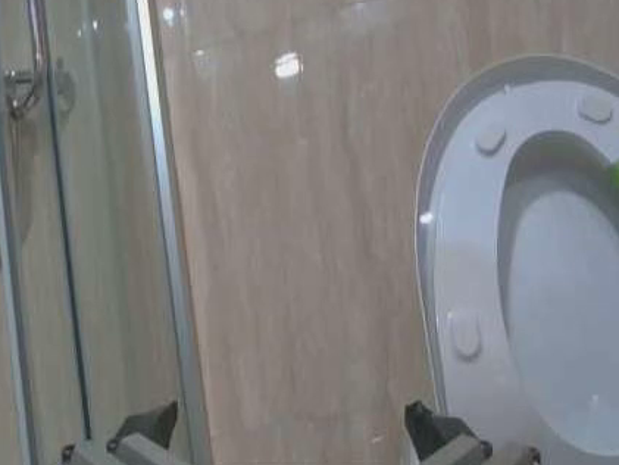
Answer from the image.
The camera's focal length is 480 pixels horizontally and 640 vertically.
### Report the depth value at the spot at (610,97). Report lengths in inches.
I'd estimate 26.5 in.

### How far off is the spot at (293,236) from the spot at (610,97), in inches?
It comes to 20.5 in.

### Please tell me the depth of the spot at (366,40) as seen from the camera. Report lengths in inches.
It's roughly 38.1 in from the lens.

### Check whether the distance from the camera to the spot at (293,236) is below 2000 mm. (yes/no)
Yes.

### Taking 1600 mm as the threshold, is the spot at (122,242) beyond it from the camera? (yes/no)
No.

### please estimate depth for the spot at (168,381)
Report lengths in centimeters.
Depth: 83.8 cm.

